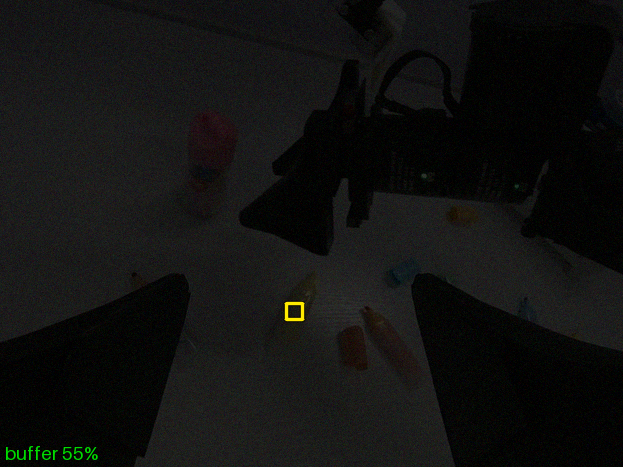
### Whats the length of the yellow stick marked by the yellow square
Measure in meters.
0.096 m

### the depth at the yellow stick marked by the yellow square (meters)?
0.390 m

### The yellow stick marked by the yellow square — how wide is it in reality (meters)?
0.024 m

